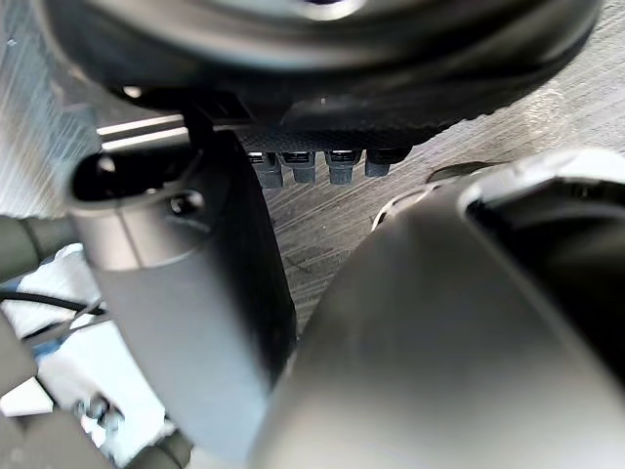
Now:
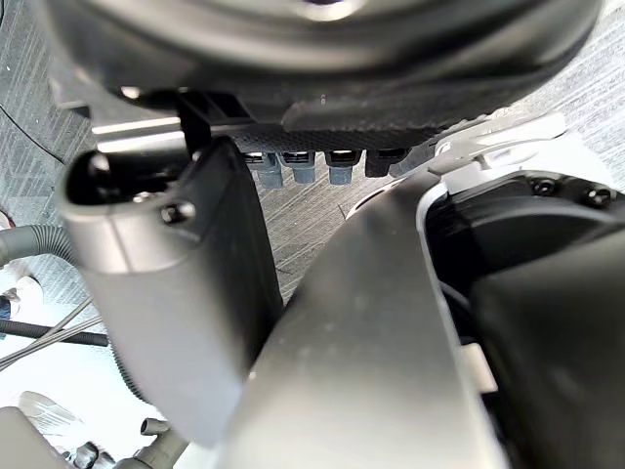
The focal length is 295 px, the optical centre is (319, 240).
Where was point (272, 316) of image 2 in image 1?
on the gripper
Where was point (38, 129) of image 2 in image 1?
hidden
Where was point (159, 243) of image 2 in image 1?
moved
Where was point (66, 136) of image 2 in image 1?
hidden
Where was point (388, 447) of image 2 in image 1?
out of view
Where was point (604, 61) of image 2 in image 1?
out of view
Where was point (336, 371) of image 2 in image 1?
out of view
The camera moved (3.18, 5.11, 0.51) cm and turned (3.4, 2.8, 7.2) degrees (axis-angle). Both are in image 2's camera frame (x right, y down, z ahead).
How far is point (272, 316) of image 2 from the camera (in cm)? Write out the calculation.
Same point in image 1: it moves with the camera, so can't triangulate
Depth by eye ≈ 7.1 cm
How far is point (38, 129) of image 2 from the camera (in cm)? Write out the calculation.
Same point in image 1: hidden, so can't triangulate
Depth by eye ≈ 86.8 cm
